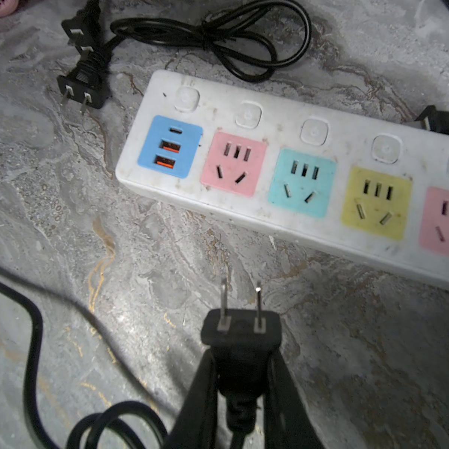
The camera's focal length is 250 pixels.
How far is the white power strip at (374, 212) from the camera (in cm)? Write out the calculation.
Actual size ≈ 8.1 cm
Opposite edges: (362, 262), (398, 123)
Size in the image = √((398 - 362)² + (262 - 123)²) = 144 px
Distance from the camera = focal length · actual size / size in the image = 250 · 8.1 / 144 = 14.1 cm
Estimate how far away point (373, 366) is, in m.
0.152
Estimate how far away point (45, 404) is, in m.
0.159
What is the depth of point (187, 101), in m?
0.164
